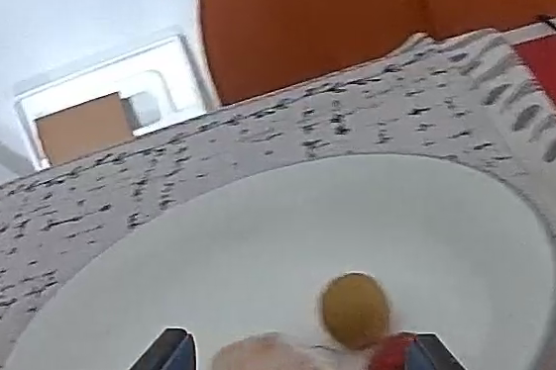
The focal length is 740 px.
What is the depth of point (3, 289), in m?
0.402
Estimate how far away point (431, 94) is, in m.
0.439
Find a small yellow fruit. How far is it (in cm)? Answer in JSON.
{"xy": [355, 310], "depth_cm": 25.6}
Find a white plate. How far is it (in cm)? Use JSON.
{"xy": [460, 251], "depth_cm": 26.8}
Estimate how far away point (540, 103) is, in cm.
36.6
